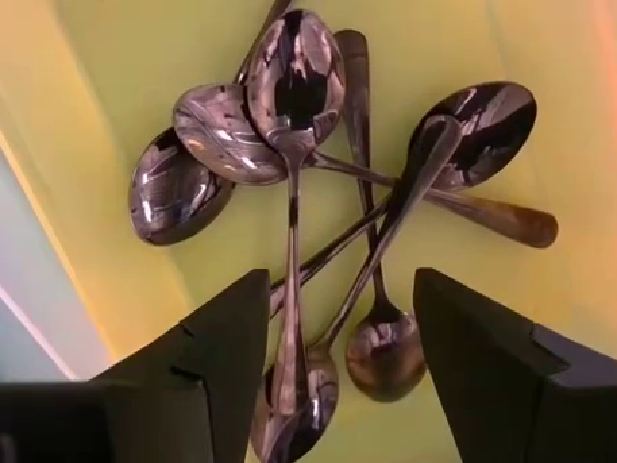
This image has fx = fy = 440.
[request] Work out how much the end effector should move sideways and vertically to point at the yellow tray near (x=583, y=180). In cm, please. Answer in JSON. Positive means right and up.
[reply] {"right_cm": 11, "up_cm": 0}
[request] how far in front of the tool tip is the yellow tray near (x=583, y=180), along the approach
In cm, please. Answer in JSON.
[reply] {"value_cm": 10}
